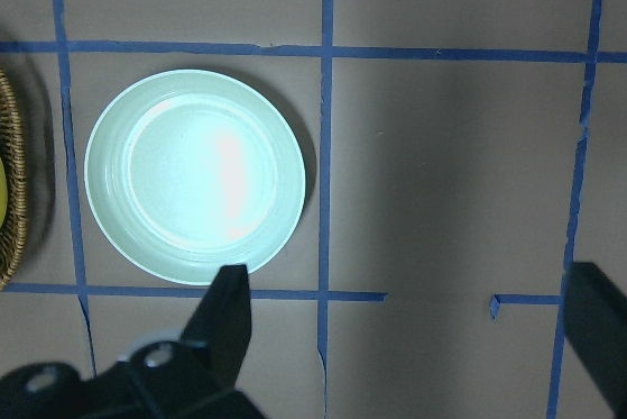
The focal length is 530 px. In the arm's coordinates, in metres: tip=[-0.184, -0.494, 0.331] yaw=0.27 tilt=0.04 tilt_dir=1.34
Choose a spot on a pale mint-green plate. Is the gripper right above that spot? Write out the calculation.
Pale mint-green plate: at (195, 176)
Going straight down, the gripper lands at: (381, 133)
Gap right in the image ≈ -0.174 m
Gap up in the image ≈ -0.038 m
Image right, in the arm's axes = (cos(yaw), sin(yaw)) = (cos(0.27), sin(0.27)) = (0.964, 0.267)
Image up, in the arm's axes = (-sin(yaw), cos(yaw)) = (-0.267, 0.964)
Move = gap right · image right + gap up · image up = -0.174 · (0.964, 0.267) + (-0.038) · (-0.267, 0.964) = (-0.158, -0.083) m
New position = tip + move = (-0.184, -0.494) + (-0.158, -0.083) = (-0.342, -0.577) m
Distance to move = √((-0.158)² + (-0.083)²) = 0.178 m
Lined up (within 0.02 m)? 0.178 ≥ 0.02, so no
